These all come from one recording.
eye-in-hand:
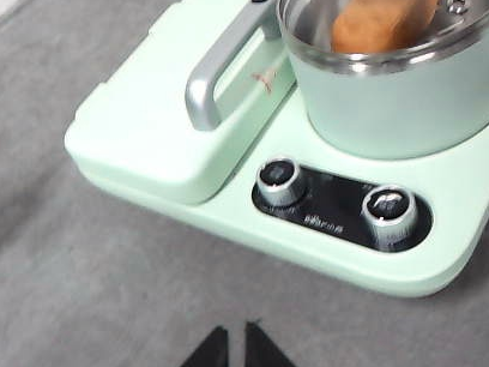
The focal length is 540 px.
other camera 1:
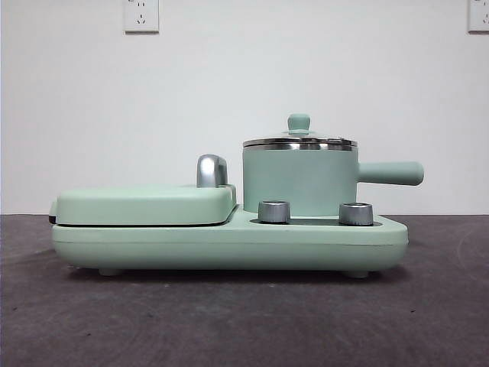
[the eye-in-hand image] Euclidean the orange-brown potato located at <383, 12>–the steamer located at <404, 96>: 0.06 m
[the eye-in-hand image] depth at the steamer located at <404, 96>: 0.35 m
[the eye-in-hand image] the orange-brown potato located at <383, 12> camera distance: 0.37 m
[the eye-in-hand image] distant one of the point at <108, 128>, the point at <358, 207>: The point at <108, 128>
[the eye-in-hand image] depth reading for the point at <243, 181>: 0.43 m
